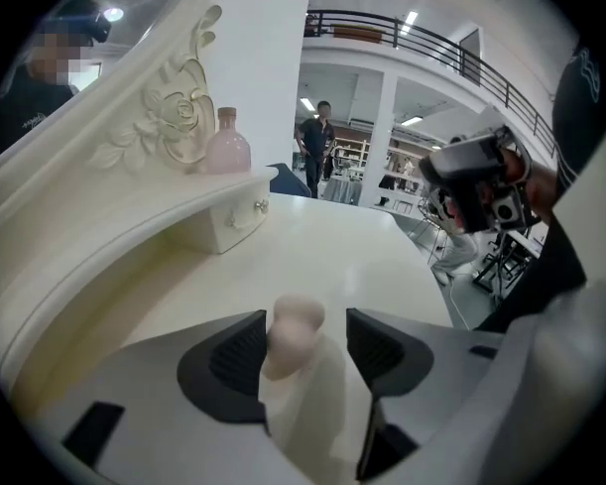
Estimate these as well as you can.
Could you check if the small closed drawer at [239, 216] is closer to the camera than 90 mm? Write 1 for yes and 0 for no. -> 0
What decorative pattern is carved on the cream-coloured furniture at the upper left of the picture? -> It bears a raised floral carving of a rose with leaves and scrollwork.
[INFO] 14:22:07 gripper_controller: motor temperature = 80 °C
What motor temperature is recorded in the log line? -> 80 °C
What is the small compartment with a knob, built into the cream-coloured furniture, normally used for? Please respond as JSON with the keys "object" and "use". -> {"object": "drawer", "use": "storing small items"}
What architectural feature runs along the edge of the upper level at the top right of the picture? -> A dark metal railing
